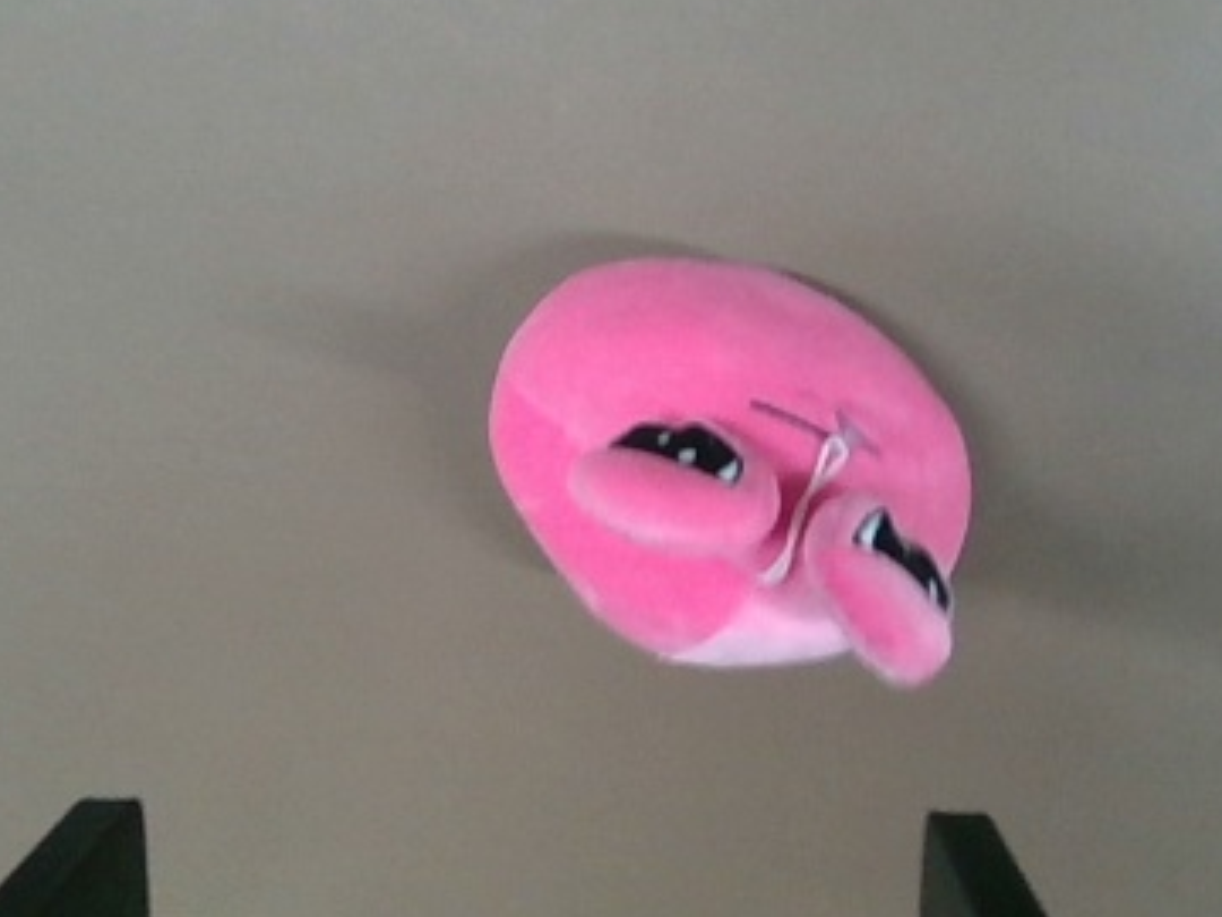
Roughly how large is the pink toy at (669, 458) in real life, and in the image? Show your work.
True size ≈ 17.8 cm
Opposite edges: (490, 441), (969, 489)
Size in pixels = √((969 − 490)² + (489 − 441)²) = 481 px
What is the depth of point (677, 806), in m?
0.604
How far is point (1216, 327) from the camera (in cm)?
52.0
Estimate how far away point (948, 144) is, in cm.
51.0
